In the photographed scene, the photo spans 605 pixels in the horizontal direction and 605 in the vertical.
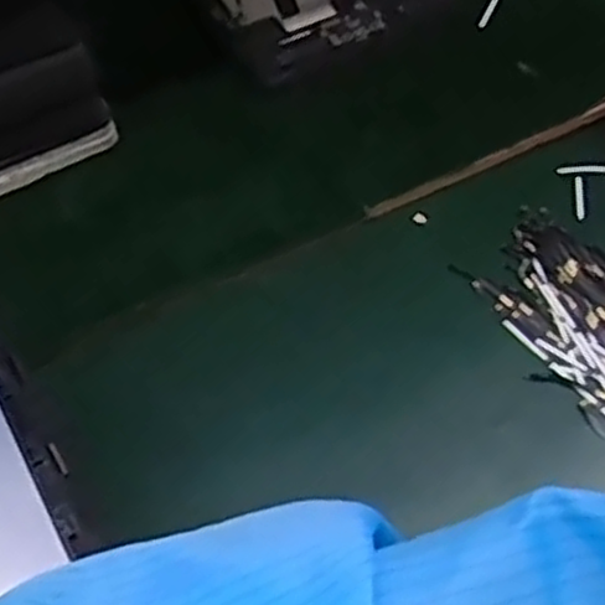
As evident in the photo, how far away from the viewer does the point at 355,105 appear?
58.1 cm

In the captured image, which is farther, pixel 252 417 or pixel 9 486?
pixel 252 417

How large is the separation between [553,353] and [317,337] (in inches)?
5.16

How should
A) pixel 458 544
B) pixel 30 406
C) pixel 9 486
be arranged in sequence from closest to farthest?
pixel 458 544
pixel 9 486
pixel 30 406

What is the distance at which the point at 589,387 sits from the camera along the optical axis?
47.4 cm

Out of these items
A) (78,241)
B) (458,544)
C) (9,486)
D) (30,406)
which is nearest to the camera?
(458,544)

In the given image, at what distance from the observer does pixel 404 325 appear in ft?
1.650

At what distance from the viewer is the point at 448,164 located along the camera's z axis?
0.550m

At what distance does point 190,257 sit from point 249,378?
81 mm

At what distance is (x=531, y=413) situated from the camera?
18.56 inches

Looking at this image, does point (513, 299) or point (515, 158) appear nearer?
point (513, 299)

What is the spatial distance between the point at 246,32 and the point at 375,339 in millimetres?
229

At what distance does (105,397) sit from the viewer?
488mm

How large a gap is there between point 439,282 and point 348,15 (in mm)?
203

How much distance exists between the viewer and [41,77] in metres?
0.510

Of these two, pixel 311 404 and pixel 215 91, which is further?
pixel 215 91

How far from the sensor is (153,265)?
52.2 cm

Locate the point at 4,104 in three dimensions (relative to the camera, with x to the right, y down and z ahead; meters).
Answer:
(-0.160, -0.106, 0.512)

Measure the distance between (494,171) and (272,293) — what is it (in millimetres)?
159

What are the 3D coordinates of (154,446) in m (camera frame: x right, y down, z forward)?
(-0.078, 0.076, 0.479)

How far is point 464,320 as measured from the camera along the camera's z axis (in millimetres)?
500

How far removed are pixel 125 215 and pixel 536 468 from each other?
0.275 m

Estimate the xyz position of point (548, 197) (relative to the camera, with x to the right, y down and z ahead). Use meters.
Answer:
(0.150, -0.064, 0.542)
